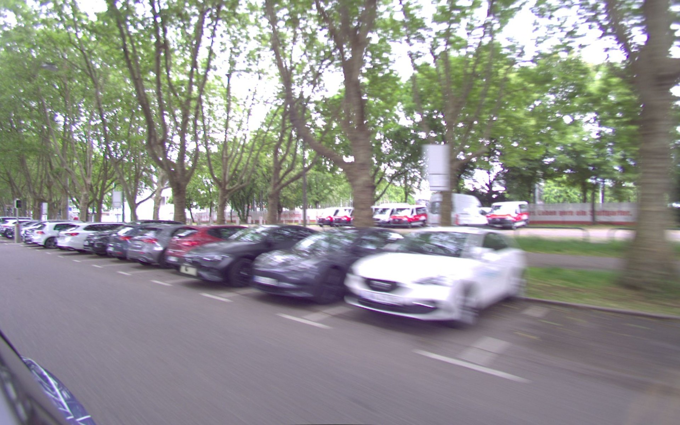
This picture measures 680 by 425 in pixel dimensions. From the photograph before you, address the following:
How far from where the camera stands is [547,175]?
112ft

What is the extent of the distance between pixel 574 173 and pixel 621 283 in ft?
93.1

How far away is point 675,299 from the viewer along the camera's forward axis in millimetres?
6662

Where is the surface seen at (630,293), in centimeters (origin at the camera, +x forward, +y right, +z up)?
(717, 600, -161)

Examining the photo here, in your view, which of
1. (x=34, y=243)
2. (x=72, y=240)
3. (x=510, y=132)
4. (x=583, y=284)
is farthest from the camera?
(x=510, y=132)

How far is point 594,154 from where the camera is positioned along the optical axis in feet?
90.6

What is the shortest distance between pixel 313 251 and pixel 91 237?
1235 cm

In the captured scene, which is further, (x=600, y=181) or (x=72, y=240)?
(x=600, y=181)

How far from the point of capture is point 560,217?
34.0 metres

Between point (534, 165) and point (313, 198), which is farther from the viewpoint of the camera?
point (313, 198)

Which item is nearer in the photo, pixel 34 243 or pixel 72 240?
pixel 72 240

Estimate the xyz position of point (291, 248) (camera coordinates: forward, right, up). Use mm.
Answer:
(7569, -931, -781)

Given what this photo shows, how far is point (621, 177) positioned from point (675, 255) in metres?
26.5

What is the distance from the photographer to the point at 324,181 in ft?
206

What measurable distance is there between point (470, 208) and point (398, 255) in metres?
18.1

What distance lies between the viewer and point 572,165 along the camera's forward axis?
32046 millimetres

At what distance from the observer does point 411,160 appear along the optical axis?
4026 centimetres

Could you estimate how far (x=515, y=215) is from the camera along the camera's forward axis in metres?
29.5

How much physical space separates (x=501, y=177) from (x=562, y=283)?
28.0m

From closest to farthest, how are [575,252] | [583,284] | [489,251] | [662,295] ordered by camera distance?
[489,251], [662,295], [583,284], [575,252]

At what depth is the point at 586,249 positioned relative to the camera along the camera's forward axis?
14.0m

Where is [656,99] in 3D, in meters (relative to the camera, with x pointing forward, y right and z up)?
(6.90, 6.29, 2.12)

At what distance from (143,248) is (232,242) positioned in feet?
13.7
